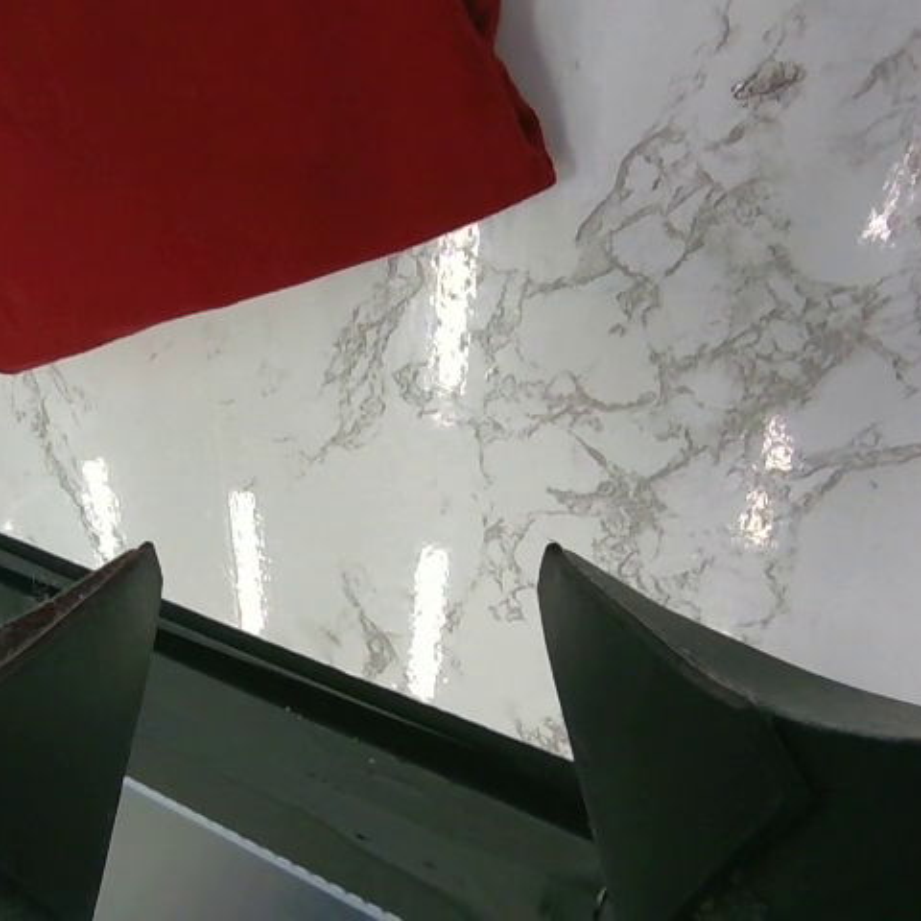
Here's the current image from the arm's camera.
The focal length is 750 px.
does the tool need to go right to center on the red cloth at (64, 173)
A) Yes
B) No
B
